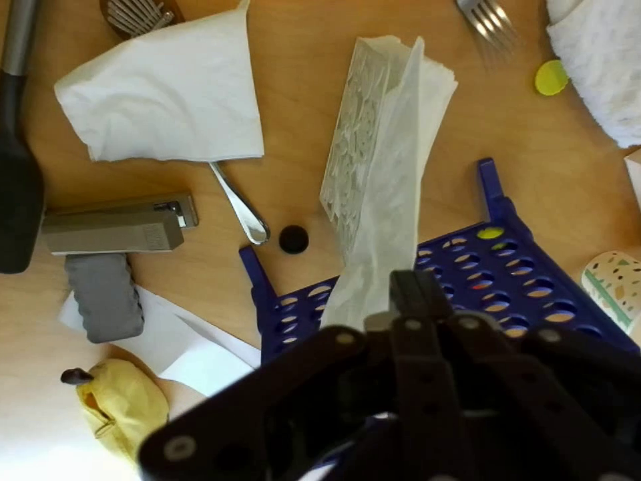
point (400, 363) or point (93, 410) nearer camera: point (400, 363)
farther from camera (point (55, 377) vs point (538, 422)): point (55, 377)
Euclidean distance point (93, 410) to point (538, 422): 52.3 centimeters
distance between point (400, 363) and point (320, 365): 1.8 centimeters
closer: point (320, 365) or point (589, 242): point (320, 365)
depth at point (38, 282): 51.7 centimeters
